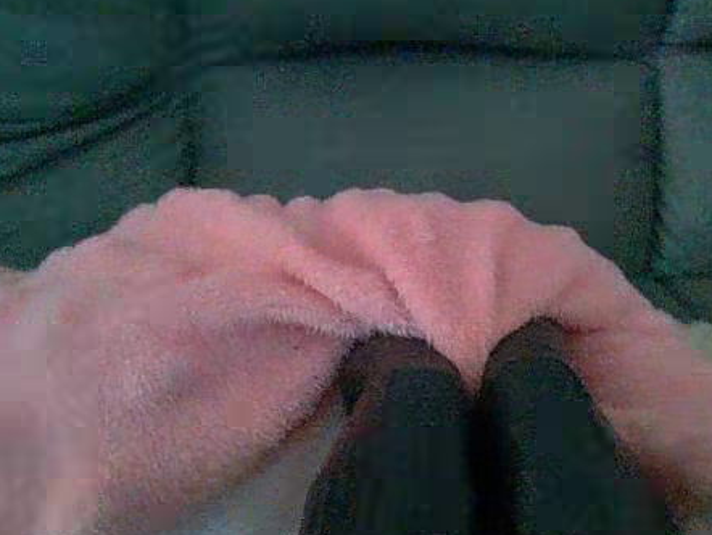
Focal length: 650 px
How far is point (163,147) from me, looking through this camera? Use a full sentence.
The camera is separated from point (163,147) by 630 millimetres.
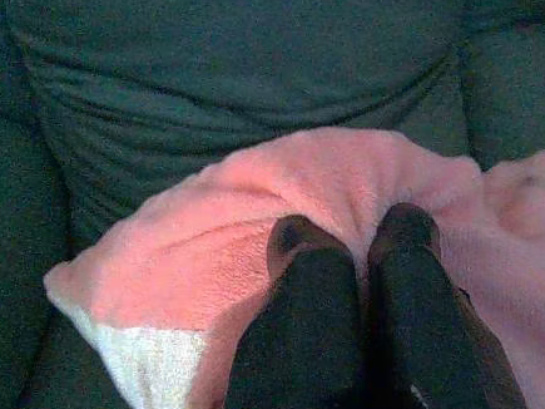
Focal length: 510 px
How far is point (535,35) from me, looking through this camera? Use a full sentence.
The camera is separated from point (535,35) by 570 millimetres.
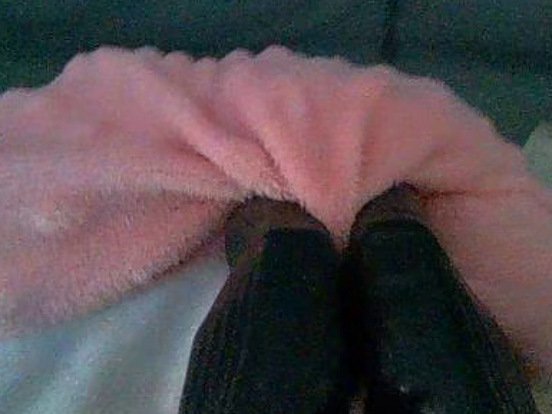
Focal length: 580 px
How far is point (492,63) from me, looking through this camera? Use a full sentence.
The camera is separated from point (492,63) by 421 millimetres.
